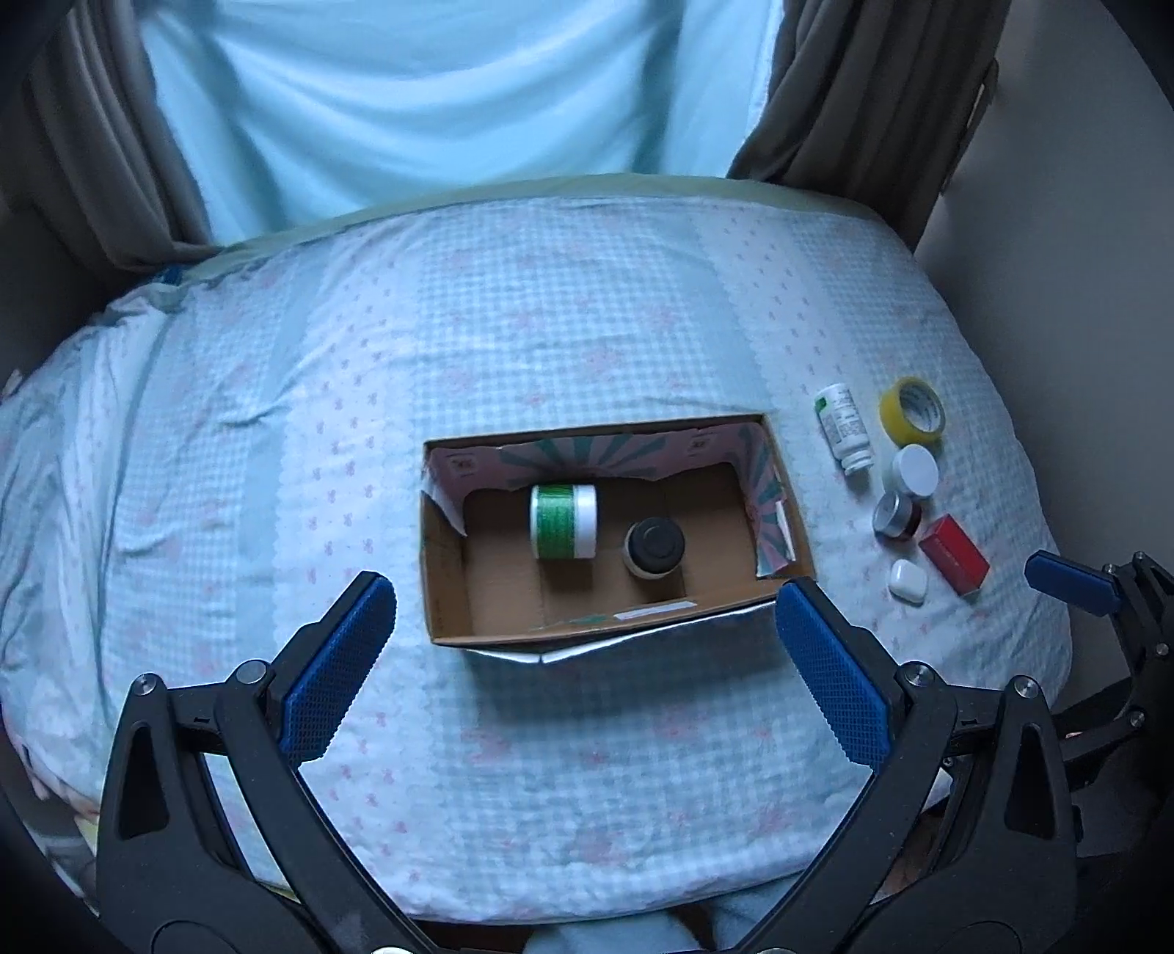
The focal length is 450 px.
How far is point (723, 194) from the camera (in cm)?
65.5
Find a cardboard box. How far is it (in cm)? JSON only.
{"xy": [715, 475], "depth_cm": 44.7}
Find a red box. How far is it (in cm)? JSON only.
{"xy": [943, 541], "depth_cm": 38.6}
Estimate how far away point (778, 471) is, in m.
0.357
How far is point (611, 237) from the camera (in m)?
0.592
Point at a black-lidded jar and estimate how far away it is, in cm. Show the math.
Location: (654, 544)
Endpoints: (621, 548), (684, 548)
Span in the image = 684 - 621 = 63 px
Actual span ≈ 5.3 cm
Distance from the camera = focal length × actual span / span in the image = 450 × 5.3 / 63 = 37.9 cm
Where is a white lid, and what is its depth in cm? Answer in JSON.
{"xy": [915, 468], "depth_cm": 42.0}
